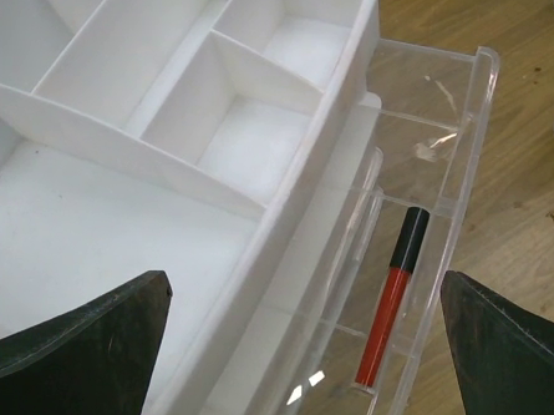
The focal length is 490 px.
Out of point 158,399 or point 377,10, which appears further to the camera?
point 377,10

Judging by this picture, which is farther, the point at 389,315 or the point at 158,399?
the point at 389,315

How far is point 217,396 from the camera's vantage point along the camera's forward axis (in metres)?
0.256

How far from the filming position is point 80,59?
0.747ft

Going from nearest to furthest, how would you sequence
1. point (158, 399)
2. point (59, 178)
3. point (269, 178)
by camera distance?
point (158, 399) < point (269, 178) < point (59, 178)

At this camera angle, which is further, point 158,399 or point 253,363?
point 253,363

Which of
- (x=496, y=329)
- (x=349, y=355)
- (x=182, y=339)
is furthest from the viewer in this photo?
(x=349, y=355)

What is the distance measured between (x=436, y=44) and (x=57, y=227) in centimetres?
42.3

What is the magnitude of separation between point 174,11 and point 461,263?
0.290 m

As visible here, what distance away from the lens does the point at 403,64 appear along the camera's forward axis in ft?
0.922

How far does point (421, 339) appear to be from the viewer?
204mm

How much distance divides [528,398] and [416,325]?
0.512 feet

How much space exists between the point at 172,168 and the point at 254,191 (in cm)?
4.0

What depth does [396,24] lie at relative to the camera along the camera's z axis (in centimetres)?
53.2

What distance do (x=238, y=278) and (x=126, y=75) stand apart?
0.129 metres

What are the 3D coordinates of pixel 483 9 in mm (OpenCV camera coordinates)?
(226, -217, 518)

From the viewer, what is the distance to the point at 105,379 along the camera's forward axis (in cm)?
11.1

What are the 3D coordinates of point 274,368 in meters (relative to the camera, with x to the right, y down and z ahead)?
(-0.001, 0.088, 0.267)

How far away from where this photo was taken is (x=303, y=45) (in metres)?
0.267

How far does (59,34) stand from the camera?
0.893 ft

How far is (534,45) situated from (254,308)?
442 millimetres

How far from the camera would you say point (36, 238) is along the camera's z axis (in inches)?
9.62

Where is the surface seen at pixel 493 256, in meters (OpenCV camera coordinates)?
(0.184, 0.041, 0.397)
